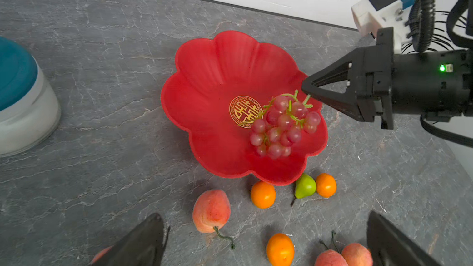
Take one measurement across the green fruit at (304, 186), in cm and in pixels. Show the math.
Real span ≈ 3.4 cm
Edge pixels: (295, 196), (312, 179)
Span in the image = sqrt((312 - 295)^2 + (196 - 179)^2) = 24 px
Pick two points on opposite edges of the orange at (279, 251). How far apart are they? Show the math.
Real span ≈ 3.2 cm
Edge pixels: (266, 251), (294, 251)
Span in the image = 294 - 266 = 28 px
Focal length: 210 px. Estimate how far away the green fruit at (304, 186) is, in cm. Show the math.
Depth = focal length * real span / span in the image = 210 * 3.4 / 24 = 29.8 cm
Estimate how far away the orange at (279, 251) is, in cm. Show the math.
Depth = focal length * real span / span in the image = 210 * 3.2 / 28 = 24.0 cm
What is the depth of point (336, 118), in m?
0.437
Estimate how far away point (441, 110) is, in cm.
18.7
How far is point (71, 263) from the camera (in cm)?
19.2
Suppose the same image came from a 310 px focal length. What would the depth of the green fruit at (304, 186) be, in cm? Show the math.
Depth = focal length * real span / span in the image = 310 * 3.4 / 24 = 43.9 cm
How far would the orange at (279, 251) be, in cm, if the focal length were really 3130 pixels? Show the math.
Depth = focal length * real span / span in the image = 3130 * 3.2 / 28 = 357.7 cm
